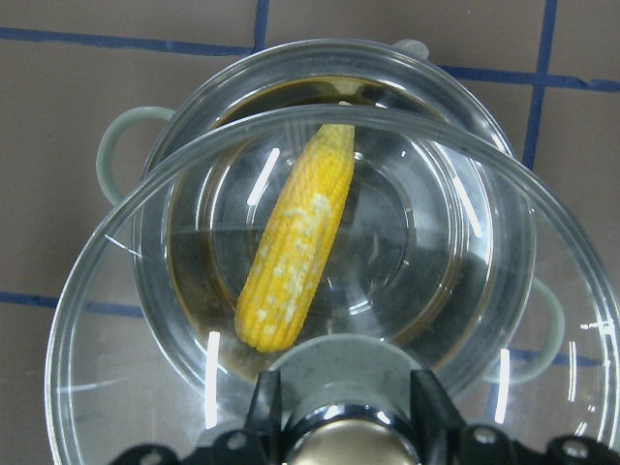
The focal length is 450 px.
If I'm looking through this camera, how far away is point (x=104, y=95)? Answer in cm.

Looks like 40.2cm.

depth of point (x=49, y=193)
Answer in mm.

Roughly 414mm.

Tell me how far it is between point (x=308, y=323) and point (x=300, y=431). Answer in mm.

Somewhere around 206mm.

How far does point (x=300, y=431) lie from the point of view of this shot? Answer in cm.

I'd estimate 13.0cm.

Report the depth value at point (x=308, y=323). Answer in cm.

About 33.6cm from the camera.

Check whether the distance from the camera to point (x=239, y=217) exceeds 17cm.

yes

